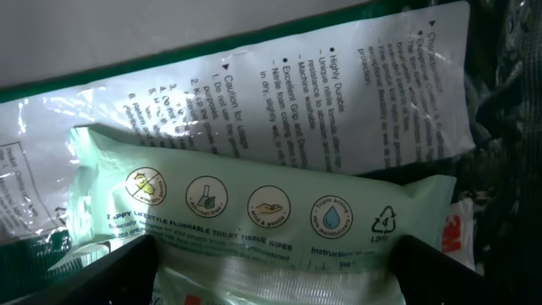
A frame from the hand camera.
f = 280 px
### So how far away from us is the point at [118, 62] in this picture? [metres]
0.09 m

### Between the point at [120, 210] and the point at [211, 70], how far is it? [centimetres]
5 cm

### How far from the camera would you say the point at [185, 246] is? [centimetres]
9 cm

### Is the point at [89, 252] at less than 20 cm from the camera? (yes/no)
Yes

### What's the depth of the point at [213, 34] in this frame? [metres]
0.09 m

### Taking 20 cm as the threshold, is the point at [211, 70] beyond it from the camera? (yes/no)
No

